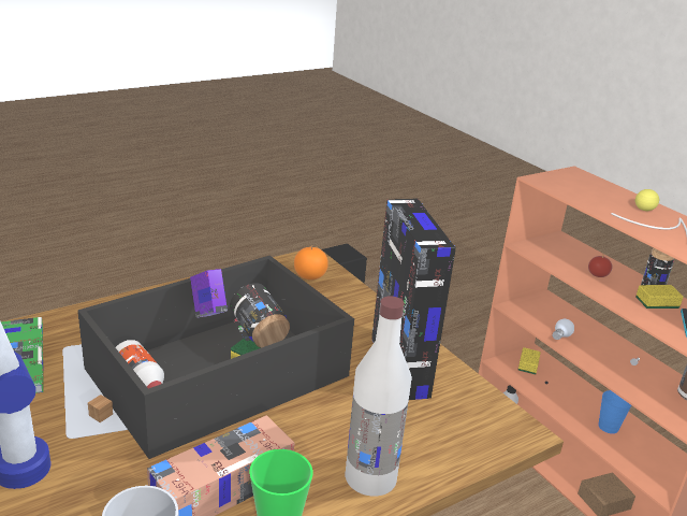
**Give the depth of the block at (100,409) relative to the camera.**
1.13 metres

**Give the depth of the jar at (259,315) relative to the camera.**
1.26 metres

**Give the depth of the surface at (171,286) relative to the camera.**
1.29 metres

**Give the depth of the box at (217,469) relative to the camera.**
0.99 metres

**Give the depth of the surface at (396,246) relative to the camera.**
1.23 metres

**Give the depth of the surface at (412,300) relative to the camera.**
1.16 metres

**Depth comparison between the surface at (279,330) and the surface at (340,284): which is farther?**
the surface at (340,284)

